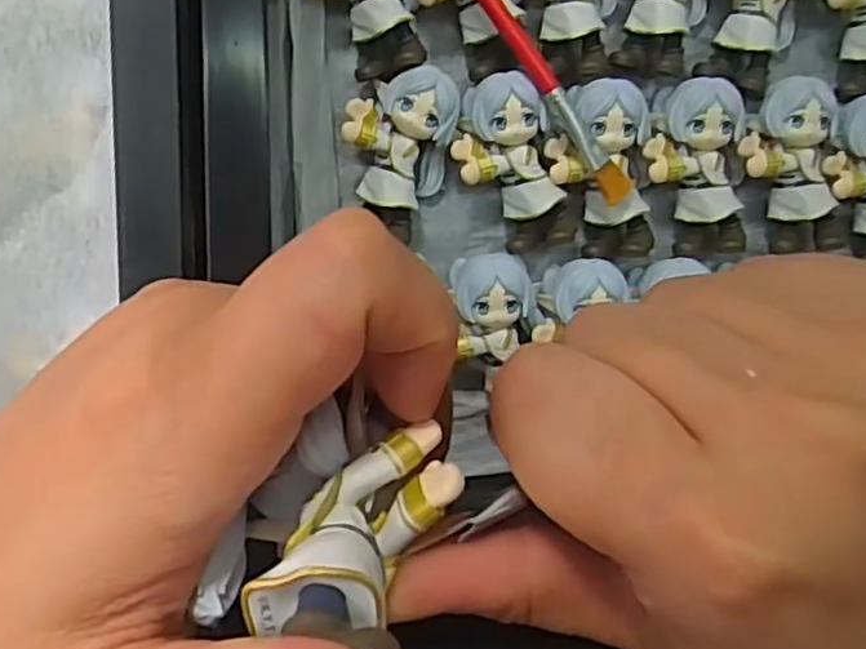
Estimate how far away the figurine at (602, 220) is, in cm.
28.4
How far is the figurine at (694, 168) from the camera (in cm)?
28.8
